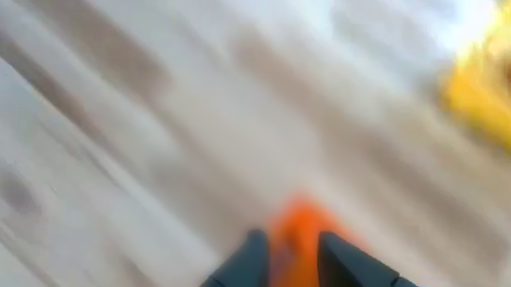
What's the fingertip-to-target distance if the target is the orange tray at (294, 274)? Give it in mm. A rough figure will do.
156
